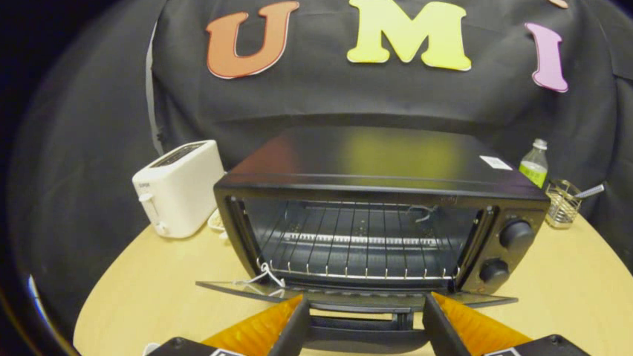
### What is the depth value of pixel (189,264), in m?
About 0.354 m

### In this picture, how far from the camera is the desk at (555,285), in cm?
About 18.9 cm

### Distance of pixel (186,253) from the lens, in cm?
About 38.5 cm

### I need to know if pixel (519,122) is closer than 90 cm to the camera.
Yes

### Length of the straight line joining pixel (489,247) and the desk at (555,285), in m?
About 0.227 m

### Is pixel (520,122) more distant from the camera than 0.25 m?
Yes

